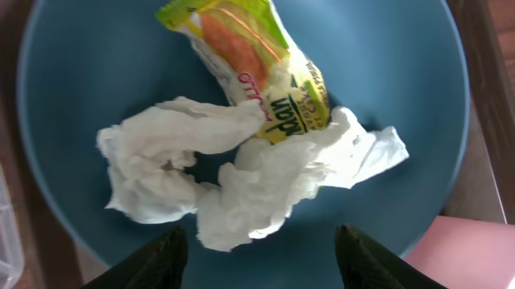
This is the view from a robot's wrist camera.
**Question:** how far in front of the tool tip is the bowl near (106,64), along the approach
A) 10.3 centimetres
B) 15.1 centimetres
C) 7.0 centimetres
D) 22.1 centimetres
**Answer:** C)

**Question:** to point at the bowl how must the gripper move in left right and up down
A) left 8.0 centimetres; up 5.0 centimetres
B) right 8.0 centimetres; down 5.0 centimetres
C) right 8.0 centimetres; up 5.0 centimetres
D) left 8.0 centimetres; down 5.0 centimetres
**Answer:** A)

